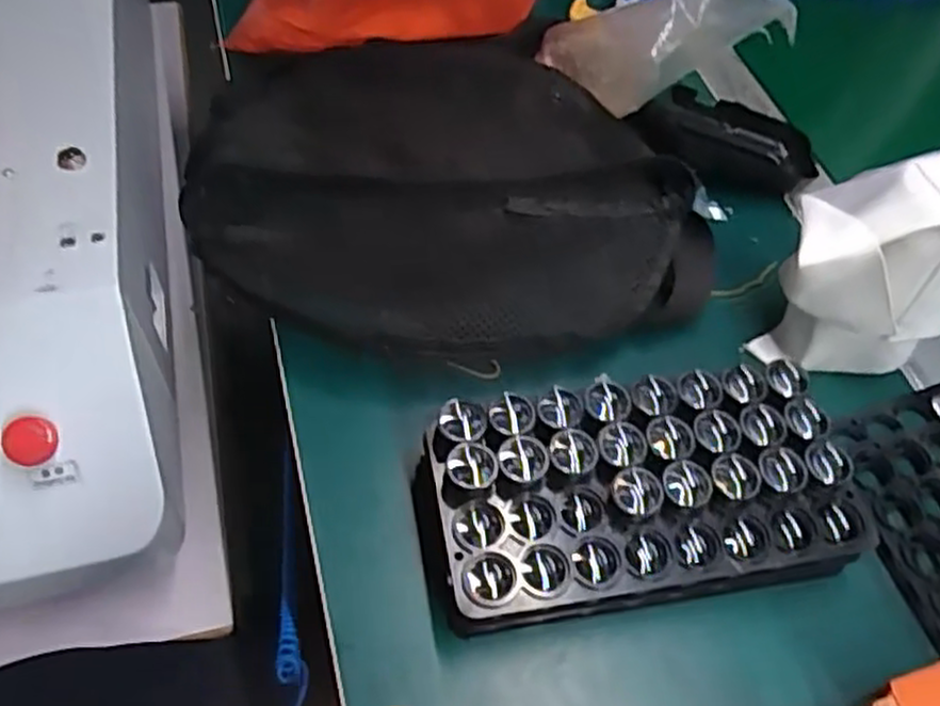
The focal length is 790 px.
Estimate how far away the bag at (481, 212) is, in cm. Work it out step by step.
Edge pixels: (182, 209), (696, 182)
Physical size ≈ 31.1 cm
Apparent size = √((696 − 182)² + (209 − 182)²) = 515 px
Depth = focal length × physical size / apparent size = 790 × 31.1 / 515 = 47.7 cm
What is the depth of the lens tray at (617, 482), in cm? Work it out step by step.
Edge pixels: (417, 526), (846, 452)
Physical size ≈ 20.5 cm
Apparent size = √((846 − 417)² + (526 − 452)²) = 435 px
Depth = focal length × physical size / apparent size = 790 × 20.5 / 435 = 37.2 cm
